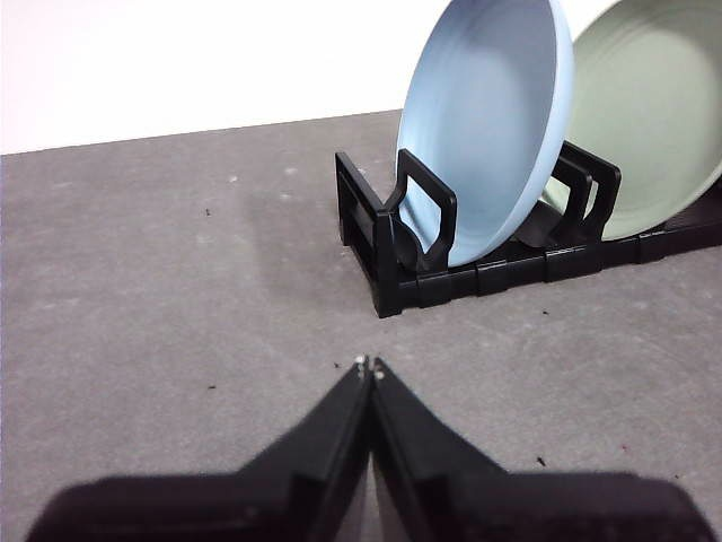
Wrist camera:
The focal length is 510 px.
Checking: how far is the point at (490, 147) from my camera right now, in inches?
Approx. 14.2 inches
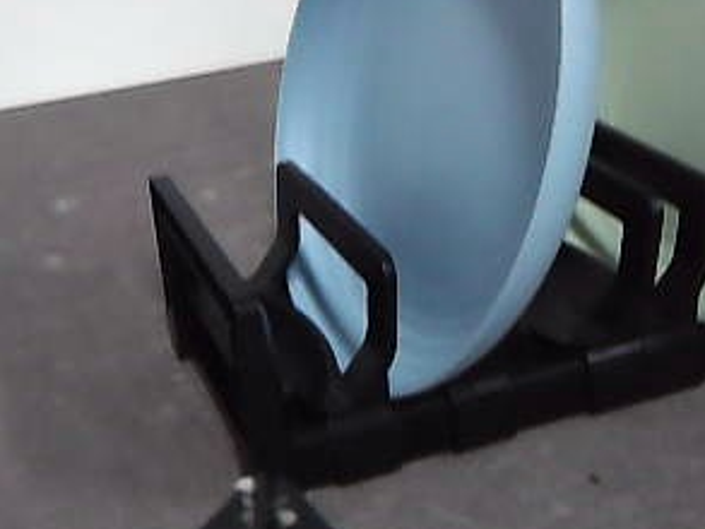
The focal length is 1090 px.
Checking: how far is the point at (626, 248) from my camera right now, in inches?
Approx. 15.6 inches
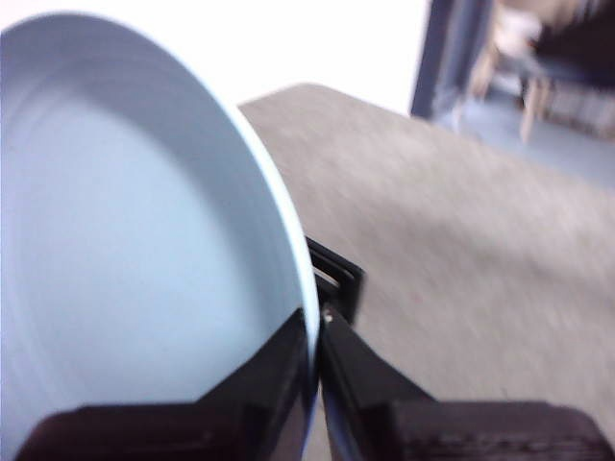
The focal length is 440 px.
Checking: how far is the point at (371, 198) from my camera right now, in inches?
Approx. 26.7 inches
